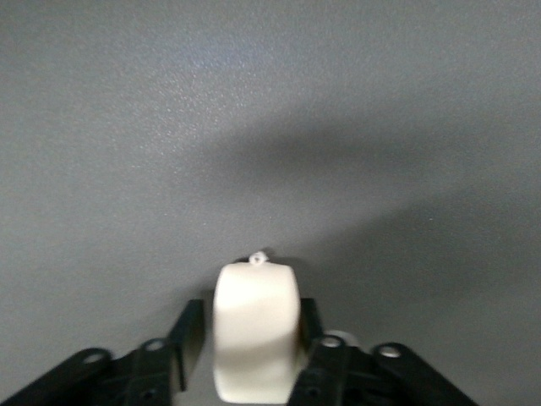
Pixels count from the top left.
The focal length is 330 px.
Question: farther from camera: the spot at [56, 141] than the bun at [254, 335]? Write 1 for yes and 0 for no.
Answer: 1

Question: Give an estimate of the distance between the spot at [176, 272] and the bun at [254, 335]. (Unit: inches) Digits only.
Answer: 2.2

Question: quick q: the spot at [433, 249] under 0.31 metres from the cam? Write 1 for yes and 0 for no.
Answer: 1

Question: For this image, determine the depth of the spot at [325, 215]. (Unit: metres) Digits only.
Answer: 0.153

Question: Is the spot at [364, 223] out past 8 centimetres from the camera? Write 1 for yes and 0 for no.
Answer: 1

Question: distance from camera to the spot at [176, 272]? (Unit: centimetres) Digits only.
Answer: 16.2

